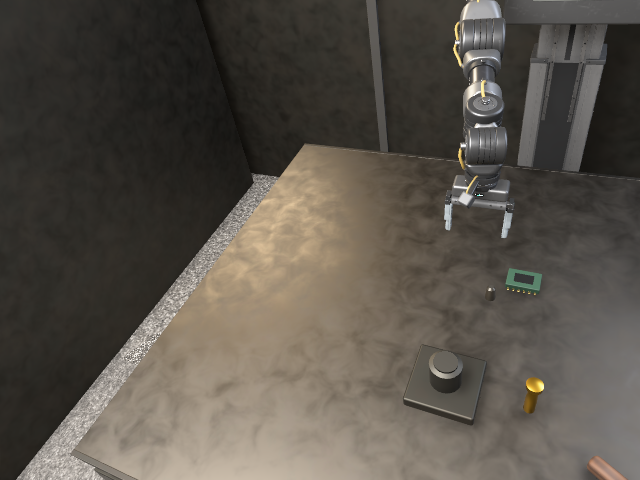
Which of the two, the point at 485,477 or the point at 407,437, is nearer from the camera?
the point at 485,477

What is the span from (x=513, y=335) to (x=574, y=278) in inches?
8.35

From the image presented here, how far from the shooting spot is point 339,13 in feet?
6.788

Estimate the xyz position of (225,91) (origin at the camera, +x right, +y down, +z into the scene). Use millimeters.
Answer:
(-502, -788, 2621)

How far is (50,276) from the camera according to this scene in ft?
5.845

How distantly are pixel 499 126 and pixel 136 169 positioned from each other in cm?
155.6

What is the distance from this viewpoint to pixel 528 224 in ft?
4.012

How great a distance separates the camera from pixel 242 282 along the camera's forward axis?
1240 millimetres

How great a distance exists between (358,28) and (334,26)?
0.110 m

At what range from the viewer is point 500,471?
82.4cm

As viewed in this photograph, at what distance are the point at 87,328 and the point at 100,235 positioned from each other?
377mm

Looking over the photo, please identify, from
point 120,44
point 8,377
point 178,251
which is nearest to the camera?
point 8,377

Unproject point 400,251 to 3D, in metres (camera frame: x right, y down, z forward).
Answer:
(0.200, 0.029, 1.228)

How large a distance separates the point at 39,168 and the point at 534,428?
5.428 feet

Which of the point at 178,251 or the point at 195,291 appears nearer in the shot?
the point at 195,291

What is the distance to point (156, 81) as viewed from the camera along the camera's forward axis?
208.2cm

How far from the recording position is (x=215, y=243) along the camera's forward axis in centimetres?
257.0

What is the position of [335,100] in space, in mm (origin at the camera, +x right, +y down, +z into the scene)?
(75, -671, 2376)

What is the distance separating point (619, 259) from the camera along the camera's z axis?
1100 mm

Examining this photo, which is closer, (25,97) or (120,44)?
(25,97)

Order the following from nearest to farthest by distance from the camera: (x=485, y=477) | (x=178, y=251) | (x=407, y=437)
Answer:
(x=485, y=477), (x=407, y=437), (x=178, y=251)

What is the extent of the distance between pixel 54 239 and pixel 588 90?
1878 mm

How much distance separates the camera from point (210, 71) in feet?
7.825
